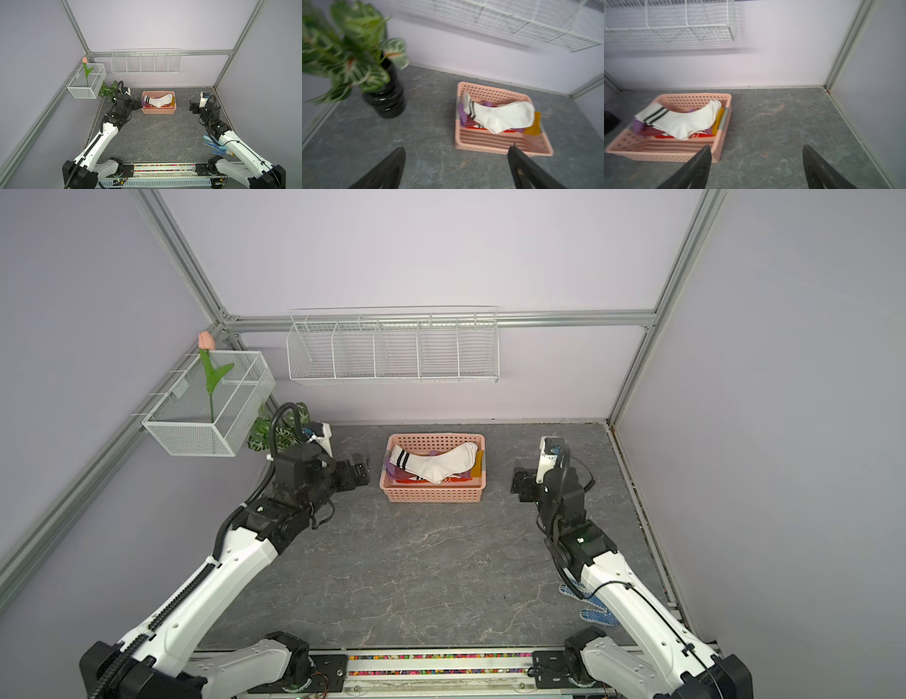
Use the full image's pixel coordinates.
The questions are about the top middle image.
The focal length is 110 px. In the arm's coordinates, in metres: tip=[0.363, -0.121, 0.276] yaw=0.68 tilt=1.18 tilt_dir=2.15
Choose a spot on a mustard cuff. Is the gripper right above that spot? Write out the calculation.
Mustard cuff: pixel (534, 126)
Where the gripper would land: (431, 176)
Gap right in the image ~ 0.322 m
Gap up in the image ~ 0.126 m
Image right, in the arm's axes = (cos(yaw), sin(yaw)) = (cos(0.68), sin(0.68)) = (0.778, 0.629)
Image up, in the arm's axes = (-sin(yaw), cos(yaw)) = (-0.629, 0.778)
Move = gap right * image right + gap up * image up = 0.322 * (0.778, 0.629) + 0.126 * (-0.629, 0.778) = (0.171, 0.301) m
New position = tip + move = (0.363, -0.121) + (0.171, 0.301) = (0.534, 0.180) m
Length of the move = sqrt(0.171**2 + 0.301**2) = 0.346 m
Lined up (within 0.02 m)? 0.346 >= 0.02, so no
